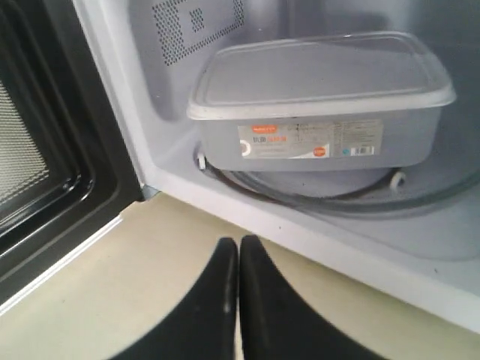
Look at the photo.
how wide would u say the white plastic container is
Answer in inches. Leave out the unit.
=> 7.2
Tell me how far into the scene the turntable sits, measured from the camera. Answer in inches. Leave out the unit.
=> 10.6
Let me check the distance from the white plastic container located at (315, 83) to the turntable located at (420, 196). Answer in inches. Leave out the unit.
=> 4.4
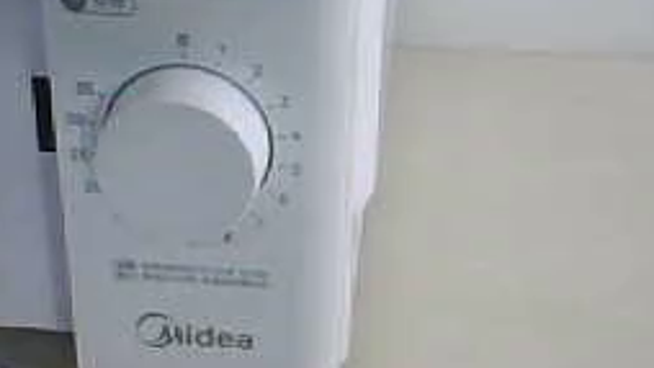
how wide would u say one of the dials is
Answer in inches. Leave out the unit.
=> 1.8
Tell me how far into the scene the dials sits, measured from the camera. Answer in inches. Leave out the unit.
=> 12.8
